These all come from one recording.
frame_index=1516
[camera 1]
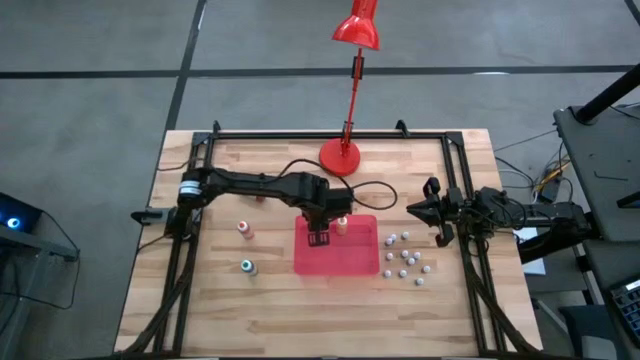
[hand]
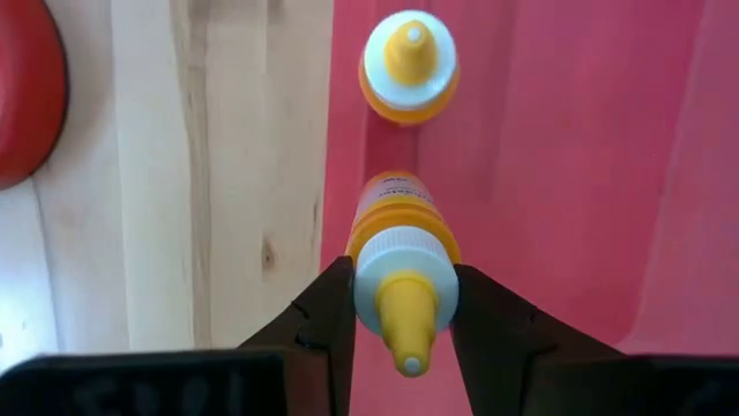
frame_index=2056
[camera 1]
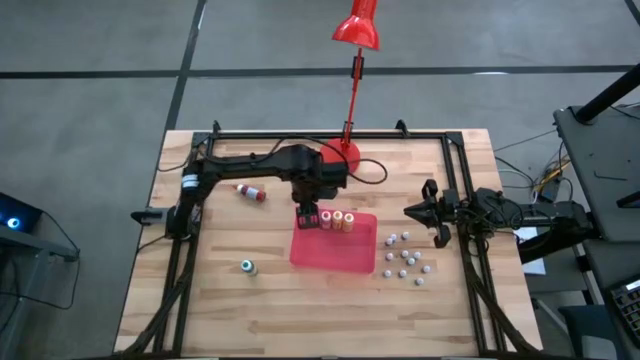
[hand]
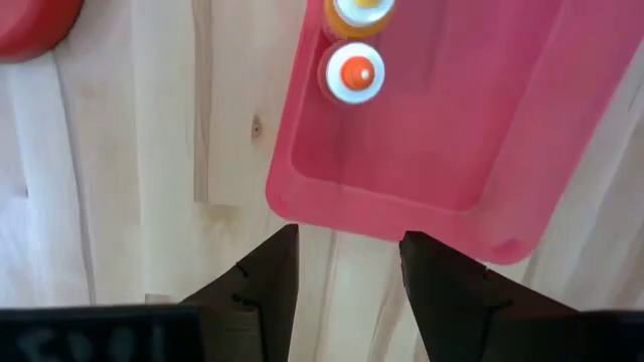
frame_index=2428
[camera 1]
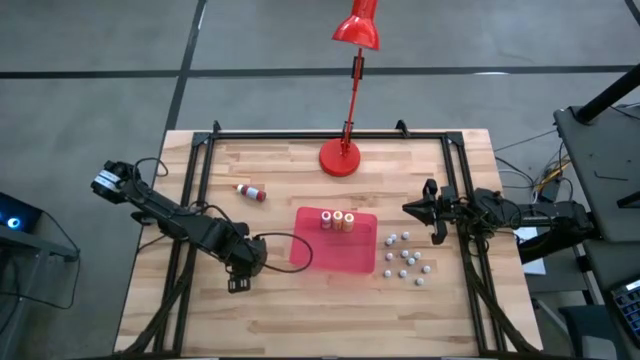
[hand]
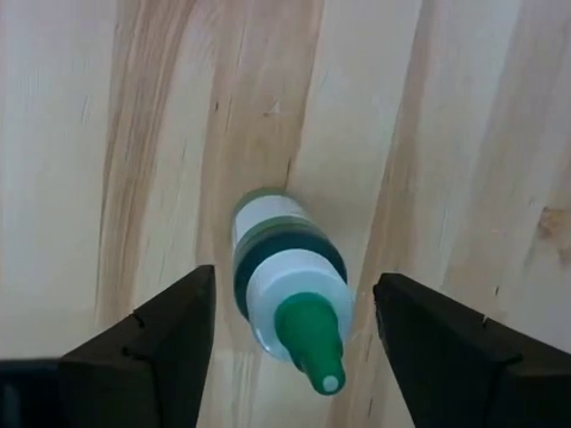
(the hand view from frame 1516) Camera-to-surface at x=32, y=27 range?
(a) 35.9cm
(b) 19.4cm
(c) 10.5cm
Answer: b
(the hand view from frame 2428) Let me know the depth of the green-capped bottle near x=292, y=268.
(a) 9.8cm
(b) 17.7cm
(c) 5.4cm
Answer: a
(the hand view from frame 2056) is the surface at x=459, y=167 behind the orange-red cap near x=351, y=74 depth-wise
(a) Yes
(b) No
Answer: a
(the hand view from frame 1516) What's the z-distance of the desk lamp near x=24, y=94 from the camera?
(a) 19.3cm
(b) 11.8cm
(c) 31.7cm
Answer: a
